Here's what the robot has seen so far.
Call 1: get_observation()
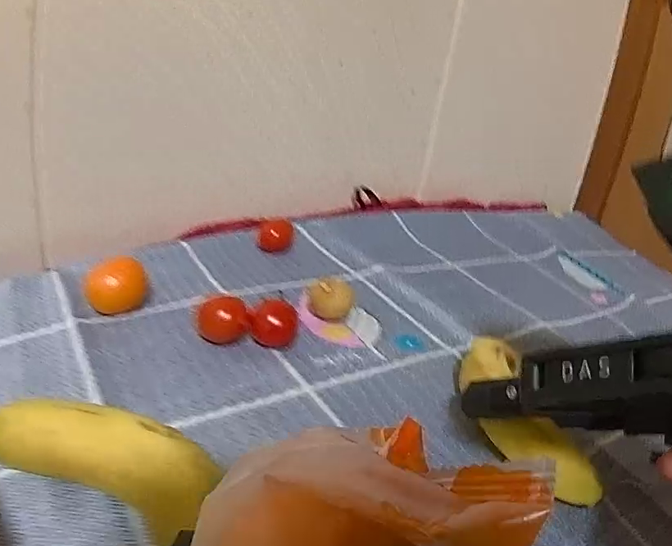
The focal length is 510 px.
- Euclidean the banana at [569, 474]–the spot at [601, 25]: 0.703m.
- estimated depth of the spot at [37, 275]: 0.324m.
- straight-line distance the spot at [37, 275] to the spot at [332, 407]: 0.241m.
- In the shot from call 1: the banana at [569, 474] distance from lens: 0.206m.
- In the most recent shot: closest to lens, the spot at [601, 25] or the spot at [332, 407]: The spot at [332, 407].
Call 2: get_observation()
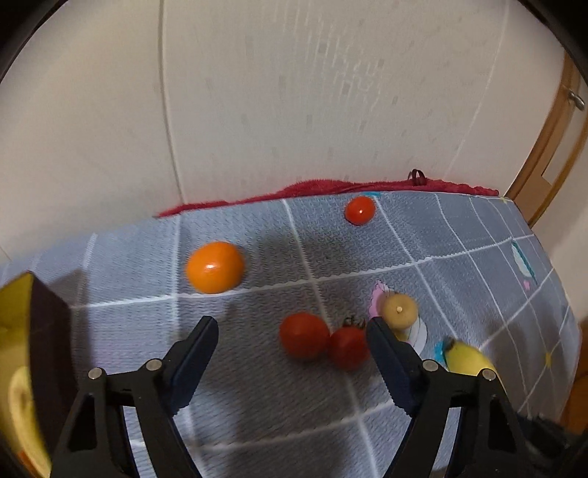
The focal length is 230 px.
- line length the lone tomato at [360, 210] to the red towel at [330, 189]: 0.064m.
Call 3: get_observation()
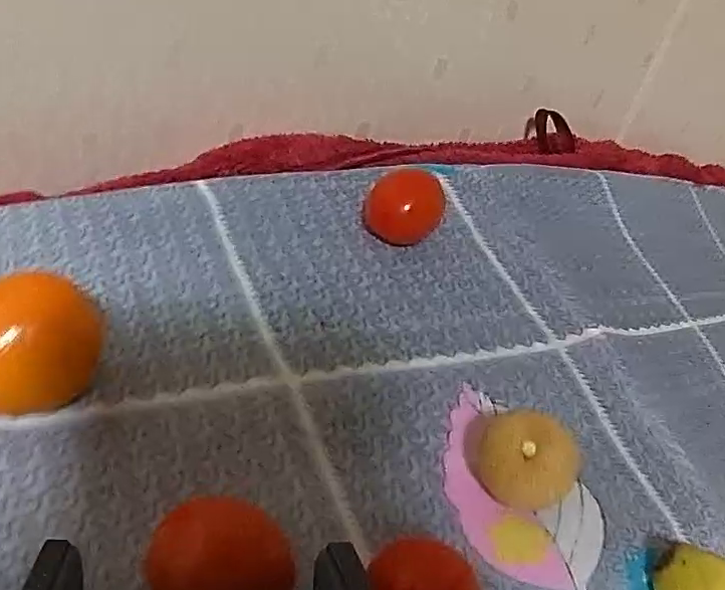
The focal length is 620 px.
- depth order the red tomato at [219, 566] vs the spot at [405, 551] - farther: The spot at [405, 551].
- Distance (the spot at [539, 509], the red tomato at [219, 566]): 0.103m.
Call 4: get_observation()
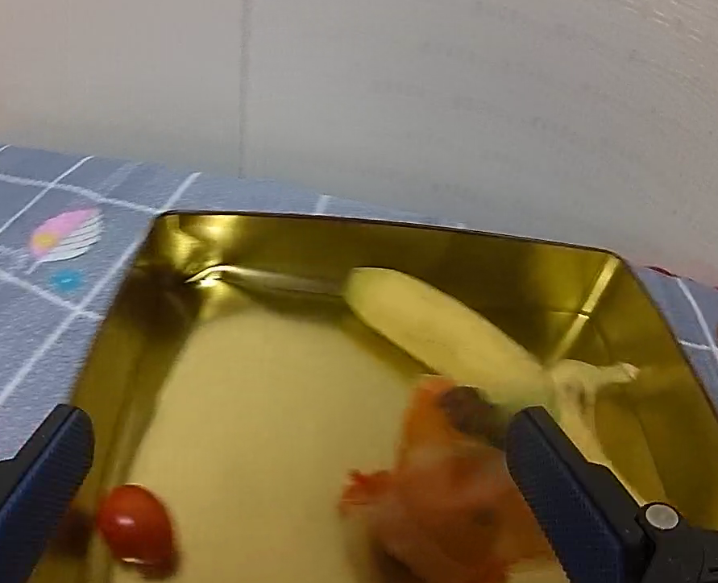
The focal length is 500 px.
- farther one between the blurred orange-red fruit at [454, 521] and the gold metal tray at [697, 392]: The gold metal tray.
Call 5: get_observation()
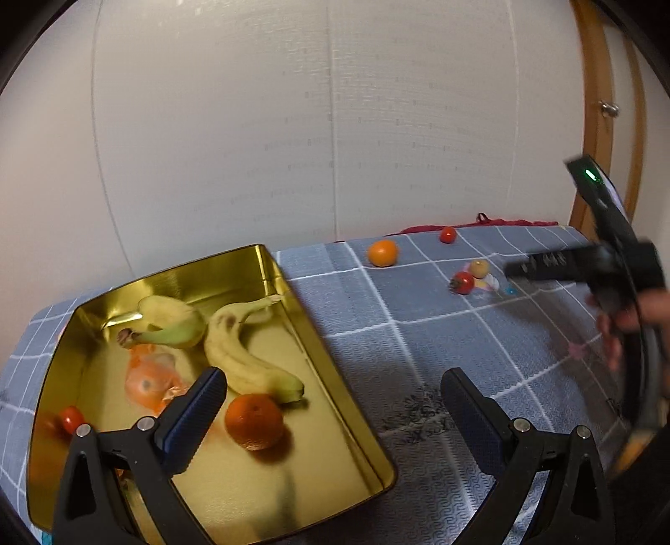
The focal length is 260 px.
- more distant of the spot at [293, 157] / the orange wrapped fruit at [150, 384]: The spot at [293, 157].
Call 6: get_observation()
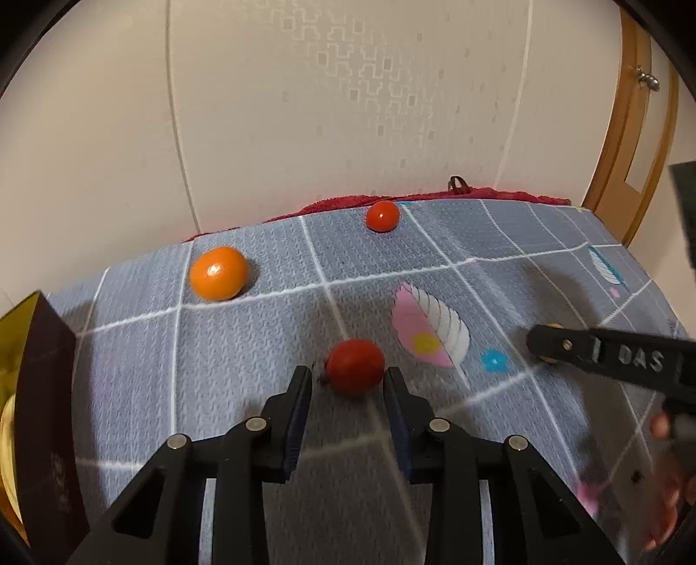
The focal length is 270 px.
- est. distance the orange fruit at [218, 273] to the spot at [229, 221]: 0.131m.
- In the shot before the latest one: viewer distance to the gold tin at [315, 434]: 0.164m.
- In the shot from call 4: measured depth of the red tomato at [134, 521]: 0.145m.
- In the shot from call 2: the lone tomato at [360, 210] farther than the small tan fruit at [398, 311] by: 0.063m.
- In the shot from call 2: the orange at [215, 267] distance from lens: 0.137m.
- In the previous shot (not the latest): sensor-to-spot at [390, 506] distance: 0.118m.
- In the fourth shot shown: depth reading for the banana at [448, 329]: 0.230m.
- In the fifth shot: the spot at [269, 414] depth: 0.144m.
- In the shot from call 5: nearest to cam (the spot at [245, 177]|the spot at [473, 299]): The spot at [473, 299].
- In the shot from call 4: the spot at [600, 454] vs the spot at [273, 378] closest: The spot at [600, 454].
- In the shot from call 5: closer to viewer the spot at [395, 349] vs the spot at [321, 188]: The spot at [395, 349].
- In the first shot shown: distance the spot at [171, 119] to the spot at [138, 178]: 0.055m.
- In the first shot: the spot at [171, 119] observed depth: 0.386m.
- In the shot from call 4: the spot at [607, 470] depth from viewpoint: 0.084m.
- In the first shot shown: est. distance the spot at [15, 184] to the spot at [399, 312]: 0.304m.
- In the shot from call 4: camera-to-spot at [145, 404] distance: 0.209m.
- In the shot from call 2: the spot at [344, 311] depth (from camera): 0.159m.
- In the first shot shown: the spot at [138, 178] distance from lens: 0.390m.
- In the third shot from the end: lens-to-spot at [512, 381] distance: 0.204m.
